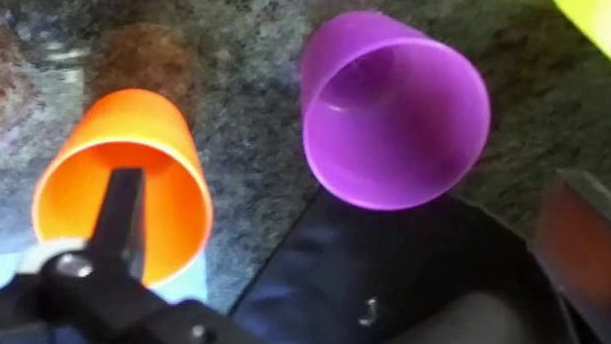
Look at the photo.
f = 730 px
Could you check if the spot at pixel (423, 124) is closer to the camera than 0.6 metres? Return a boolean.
True
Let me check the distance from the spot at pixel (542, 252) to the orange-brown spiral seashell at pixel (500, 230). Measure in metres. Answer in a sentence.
There isn't an orange-brown spiral seashell in this view.
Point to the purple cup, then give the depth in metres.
(391, 110), 0.384 metres
